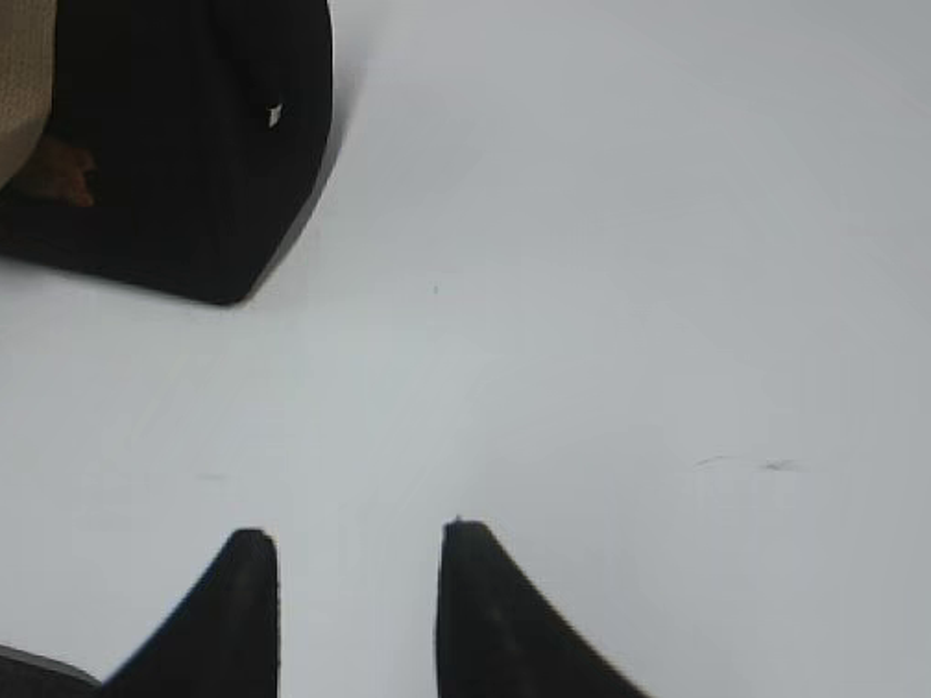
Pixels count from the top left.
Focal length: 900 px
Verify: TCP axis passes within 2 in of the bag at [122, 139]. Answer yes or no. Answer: no
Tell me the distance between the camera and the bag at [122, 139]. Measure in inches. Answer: approx. 15.0 in
